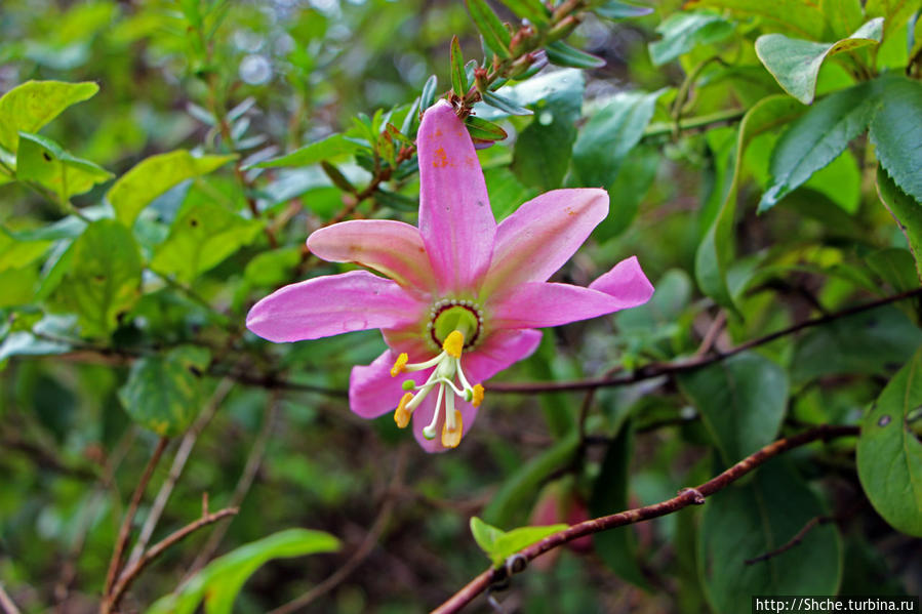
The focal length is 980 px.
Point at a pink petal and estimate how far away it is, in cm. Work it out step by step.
Pixel: (453, 201)
Edges: (439, 100), (464, 291)
Size in pixels = sqrt((464 - 439)**2 + (291 - 100)**2) = 193 px
Real size ~ 4.0 cm
Distance from the camera = focal length * real size / size in pixels = 980 * 4.0 / 193 = 20.3 cm
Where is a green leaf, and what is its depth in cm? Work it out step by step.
Pixel: (725, 216)
Edges: (705, 292), (776, 95)
Size in pixels = sqrt((776 - 705)**2 + (292 - 95)**2) = 209 px
Real size ~ 5.1 cm
Distance from the camera = focal length * real size / size in pixels = 980 * 5.1 / 209 = 23.9 cm
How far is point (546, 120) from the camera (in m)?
0.24
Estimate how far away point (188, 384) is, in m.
0.27
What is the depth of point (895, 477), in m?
0.22
